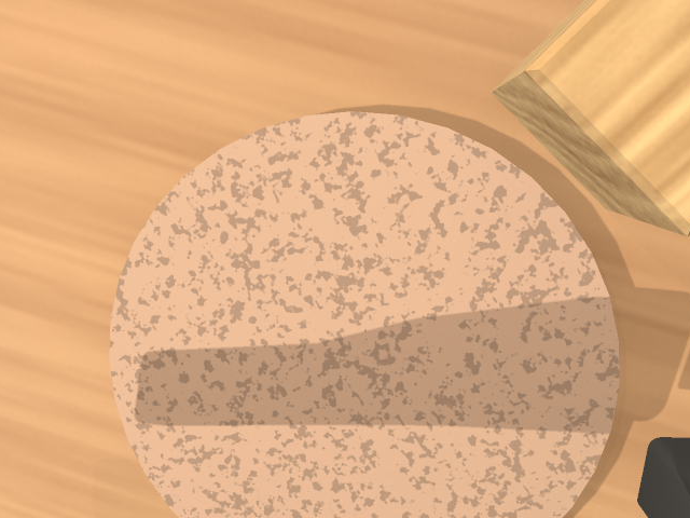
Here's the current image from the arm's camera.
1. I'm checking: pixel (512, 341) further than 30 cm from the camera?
no
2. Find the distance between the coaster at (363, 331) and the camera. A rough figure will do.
~12 cm
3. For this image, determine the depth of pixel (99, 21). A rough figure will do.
~12 cm
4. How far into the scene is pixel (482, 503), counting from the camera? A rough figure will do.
~12 cm
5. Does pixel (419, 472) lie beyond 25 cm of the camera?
no
